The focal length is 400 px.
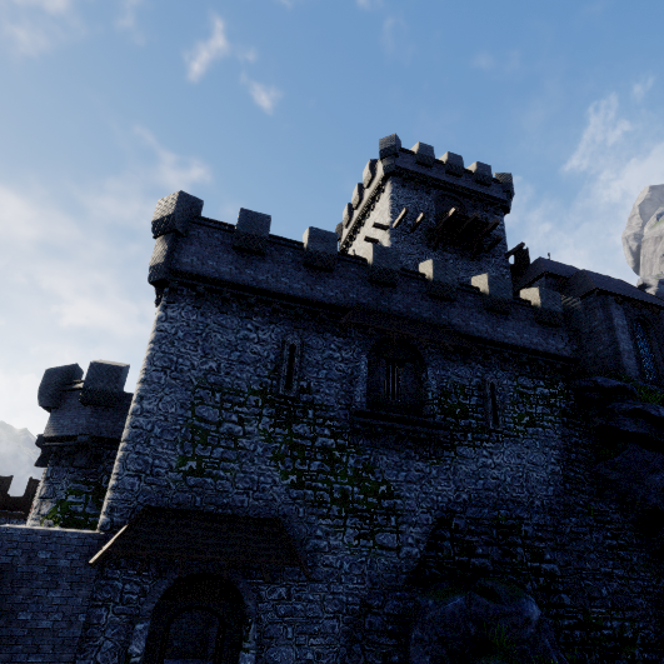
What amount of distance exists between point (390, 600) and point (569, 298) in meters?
17.3

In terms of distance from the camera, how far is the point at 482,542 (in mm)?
14819

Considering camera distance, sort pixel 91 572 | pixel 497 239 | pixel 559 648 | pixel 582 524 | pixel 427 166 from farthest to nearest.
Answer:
pixel 427 166, pixel 497 239, pixel 582 524, pixel 559 648, pixel 91 572

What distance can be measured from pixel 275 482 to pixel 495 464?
9.39 m

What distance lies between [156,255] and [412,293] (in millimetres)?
11002

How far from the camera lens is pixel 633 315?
2329 cm

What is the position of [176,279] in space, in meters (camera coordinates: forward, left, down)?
(15.35, 6.00, -2.02)

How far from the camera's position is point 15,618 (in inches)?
398

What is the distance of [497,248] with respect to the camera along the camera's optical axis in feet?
101

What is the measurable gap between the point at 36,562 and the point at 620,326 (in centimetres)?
2756

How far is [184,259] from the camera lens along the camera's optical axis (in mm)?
15717

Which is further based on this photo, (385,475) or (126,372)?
(126,372)

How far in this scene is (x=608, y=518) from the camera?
16.9 m

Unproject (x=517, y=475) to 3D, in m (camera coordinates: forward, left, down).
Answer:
(16.94, -7.82, 6.11)

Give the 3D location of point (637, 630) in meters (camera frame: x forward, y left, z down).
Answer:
(14.73, -11.36, 11.15)

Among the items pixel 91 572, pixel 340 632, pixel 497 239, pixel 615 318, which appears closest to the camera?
pixel 91 572

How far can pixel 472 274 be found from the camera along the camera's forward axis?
94.8 feet

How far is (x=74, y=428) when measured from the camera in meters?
16.8

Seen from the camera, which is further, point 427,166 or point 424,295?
point 427,166

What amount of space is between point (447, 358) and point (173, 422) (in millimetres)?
11757

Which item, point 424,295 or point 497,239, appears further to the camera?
point 497,239

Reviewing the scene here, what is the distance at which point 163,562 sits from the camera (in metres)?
11.8

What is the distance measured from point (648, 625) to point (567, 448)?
6.83m
